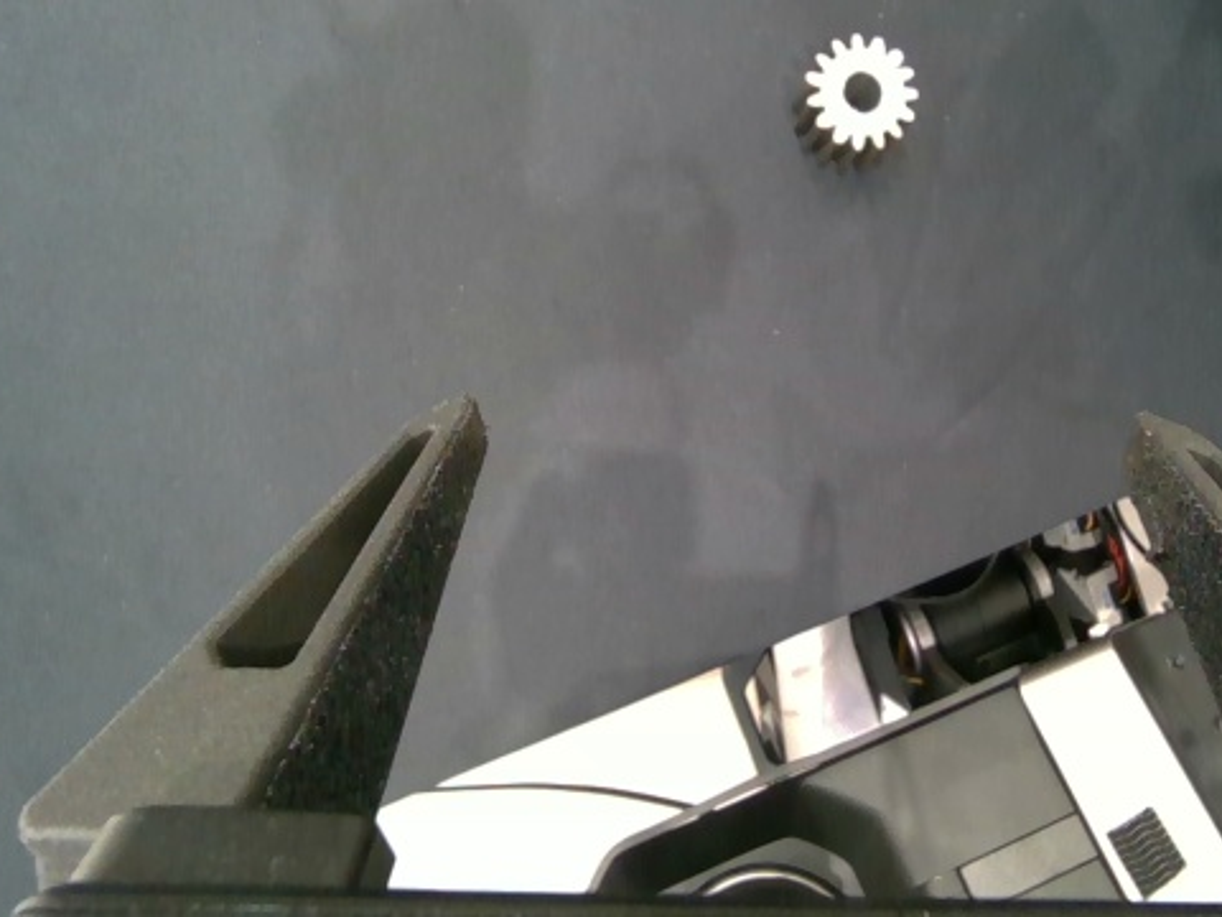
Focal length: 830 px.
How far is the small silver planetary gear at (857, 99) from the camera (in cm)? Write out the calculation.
Physical span ≈ 4.0 cm
Edges: (808, 90), (913, 111)
Apparent span = √((913 - 808)² + (111 - 90)²) = 107 px
Depth = focal length · physical span / apparent span = 830 · 4.0 / 107 = 31.0 cm
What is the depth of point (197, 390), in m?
0.296
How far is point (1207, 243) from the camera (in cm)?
35.7
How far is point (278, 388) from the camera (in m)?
0.301
